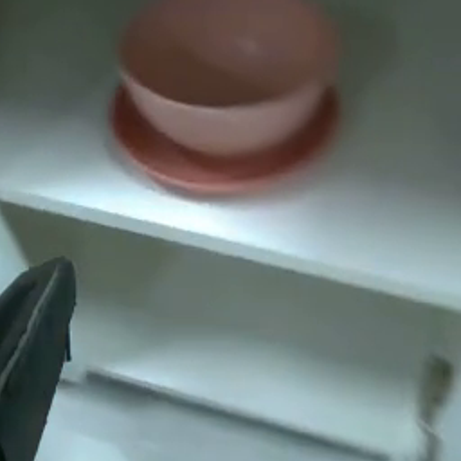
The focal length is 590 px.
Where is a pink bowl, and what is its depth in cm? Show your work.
Pixel: (229, 45)
Opposite edges: (123, 68), (334, 68)
Size in the image = 334 - 123 = 211 px
True size: about 14.4 cm
Distance = focal length * true size / size in the image = 590 * 14.4 / 211 = 40.3 cm
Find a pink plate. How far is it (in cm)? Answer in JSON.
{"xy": [193, 171], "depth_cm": 41.1}
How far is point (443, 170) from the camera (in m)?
0.441
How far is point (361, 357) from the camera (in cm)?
64.3
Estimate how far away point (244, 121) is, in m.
0.373
